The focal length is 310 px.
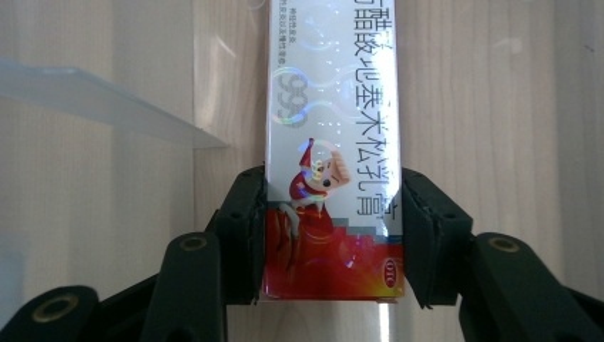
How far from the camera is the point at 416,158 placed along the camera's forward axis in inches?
5.22

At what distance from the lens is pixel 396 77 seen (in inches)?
3.80

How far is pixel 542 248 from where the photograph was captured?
0.430ft

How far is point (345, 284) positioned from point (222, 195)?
6.7cm

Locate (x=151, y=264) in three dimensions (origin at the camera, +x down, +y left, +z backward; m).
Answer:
(0.040, 0.064, -0.132)

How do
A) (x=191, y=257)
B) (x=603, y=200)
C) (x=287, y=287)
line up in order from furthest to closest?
(x=603, y=200), (x=287, y=287), (x=191, y=257)

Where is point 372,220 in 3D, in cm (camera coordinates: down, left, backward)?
(1.4, -2.1, -9.2)

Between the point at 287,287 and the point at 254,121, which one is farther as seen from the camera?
the point at 254,121

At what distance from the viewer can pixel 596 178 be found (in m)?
0.132

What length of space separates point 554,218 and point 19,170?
0.232 meters

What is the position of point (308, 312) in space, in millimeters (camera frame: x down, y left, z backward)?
(60, -3, -131)

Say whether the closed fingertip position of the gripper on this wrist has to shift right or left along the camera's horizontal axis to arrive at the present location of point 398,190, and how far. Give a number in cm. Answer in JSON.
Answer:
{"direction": "right", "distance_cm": 2.0}

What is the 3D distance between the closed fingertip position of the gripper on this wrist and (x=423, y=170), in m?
0.049

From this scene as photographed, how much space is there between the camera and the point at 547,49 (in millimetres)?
134

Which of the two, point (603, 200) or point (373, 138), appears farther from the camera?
point (603, 200)

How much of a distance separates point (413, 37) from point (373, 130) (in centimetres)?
6.5

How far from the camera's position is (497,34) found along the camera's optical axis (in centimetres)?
13.4

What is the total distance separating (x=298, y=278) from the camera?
0.090 meters

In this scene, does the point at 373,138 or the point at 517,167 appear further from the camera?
the point at 517,167

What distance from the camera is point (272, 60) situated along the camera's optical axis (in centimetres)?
9.8

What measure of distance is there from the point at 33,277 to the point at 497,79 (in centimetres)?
21.9

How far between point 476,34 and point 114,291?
19.2 centimetres

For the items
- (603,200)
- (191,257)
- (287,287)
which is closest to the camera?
(191,257)

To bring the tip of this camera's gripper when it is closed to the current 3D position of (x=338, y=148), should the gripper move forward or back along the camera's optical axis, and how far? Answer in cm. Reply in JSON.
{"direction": "back", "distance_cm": 1.8}

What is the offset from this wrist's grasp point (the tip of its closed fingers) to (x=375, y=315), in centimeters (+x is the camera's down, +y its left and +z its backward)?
(5.3, -2.3, -1.9)

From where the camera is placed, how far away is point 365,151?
9.4 centimetres

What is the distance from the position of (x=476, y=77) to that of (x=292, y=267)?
113mm
